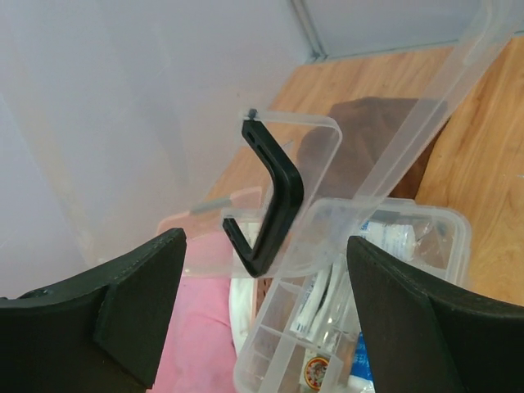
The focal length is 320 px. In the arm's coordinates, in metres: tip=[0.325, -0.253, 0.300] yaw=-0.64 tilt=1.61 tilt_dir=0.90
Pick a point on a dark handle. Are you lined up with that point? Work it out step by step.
Dark handle: at (257, 258)
Spot straight below the gripper: (401, 379)
Gap right in the picture ≈ -0.002 m
Gap up in the picture ≈ -0.011 m, ignoring height (the point only appears above the landing spot because of the viewpoint)
Picture right, in the arm's axes = (cos(yaw), sin(yaw)) = (cos(-0.64), sin(-0.64)) = (0.802, -0.597)
Picture up, in the arm's axes = (-sin(yaw), cos(yaw)) = (0.597, 0.802)
Move = gap right × picture right + gap up × picture up = -0.002 × (0.802, -0.597) + (-0.011) × (0.597, 0.802) = (-0.008, -0.008) m
Target = tip + move = (0.325, -0.253) + (-0.008, -0.008) = (0.317, -0.261) m
Length of the move = √((-0.008)² + (-0.008)²) = 0.011 m
Lined up (within 0.02 m)? 0.011 < 0.02, so yes
